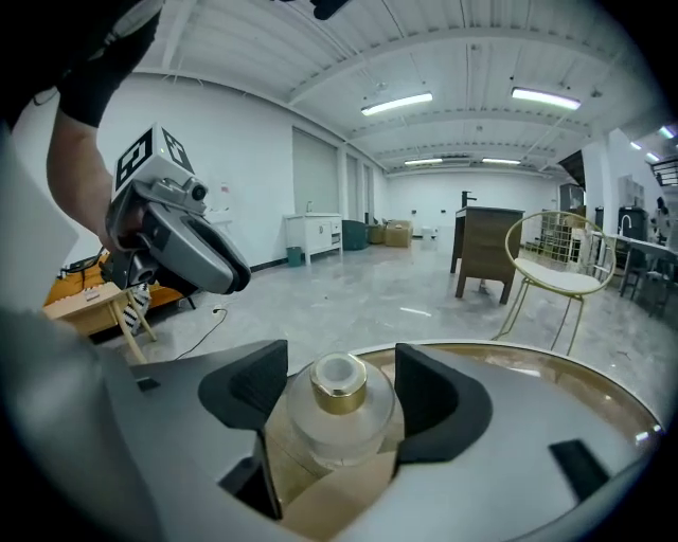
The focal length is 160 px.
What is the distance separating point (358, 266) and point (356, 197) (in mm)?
3364

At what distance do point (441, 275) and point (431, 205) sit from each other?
4889 millimetres

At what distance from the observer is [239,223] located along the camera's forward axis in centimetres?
205.0

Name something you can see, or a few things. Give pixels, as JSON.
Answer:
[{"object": "bottle", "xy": [339, 408]}, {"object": "gold wire chair", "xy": [551, 266]}]

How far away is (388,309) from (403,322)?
0.189m

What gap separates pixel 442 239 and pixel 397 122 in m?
2.820

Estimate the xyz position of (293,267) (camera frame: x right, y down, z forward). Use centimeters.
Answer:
(-73.4, 1.1, 251.2)

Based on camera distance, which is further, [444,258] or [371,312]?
[444,258]

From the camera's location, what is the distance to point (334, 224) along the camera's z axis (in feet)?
9.970

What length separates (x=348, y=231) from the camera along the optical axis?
3537 millimetres

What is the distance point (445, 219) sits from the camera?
5.246 m

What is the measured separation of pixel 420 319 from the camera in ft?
3.349

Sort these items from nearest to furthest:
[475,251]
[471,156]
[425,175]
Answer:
[475,251] < [471,156] < [425,175]

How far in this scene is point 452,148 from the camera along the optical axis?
137.44 inches

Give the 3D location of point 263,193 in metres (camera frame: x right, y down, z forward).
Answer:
(-1.212, -1.165, 2.271)

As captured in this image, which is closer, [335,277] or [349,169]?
[335,277]

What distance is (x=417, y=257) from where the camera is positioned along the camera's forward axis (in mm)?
2760

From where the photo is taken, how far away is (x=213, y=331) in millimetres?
904
